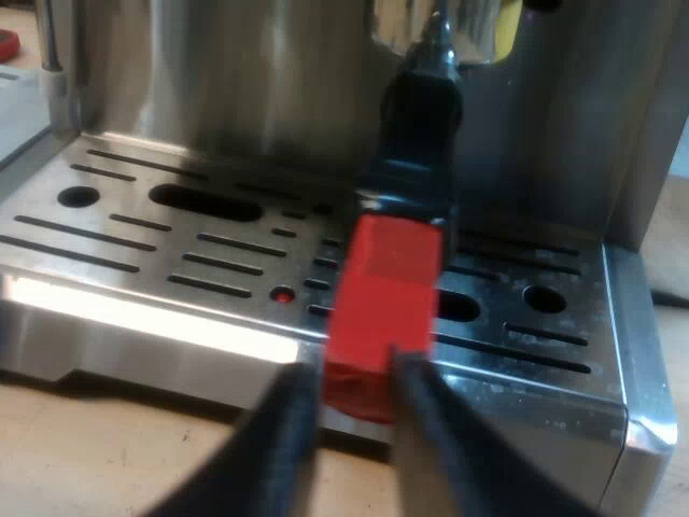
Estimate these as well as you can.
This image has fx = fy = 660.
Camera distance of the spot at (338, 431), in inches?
10.4 inches

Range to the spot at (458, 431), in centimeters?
8.6 centimeters

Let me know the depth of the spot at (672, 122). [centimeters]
29.8 centimeters

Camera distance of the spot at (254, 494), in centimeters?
7.0 centimeters

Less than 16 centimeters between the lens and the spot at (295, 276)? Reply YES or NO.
NO

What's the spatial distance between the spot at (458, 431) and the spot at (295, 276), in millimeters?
207 millimeters

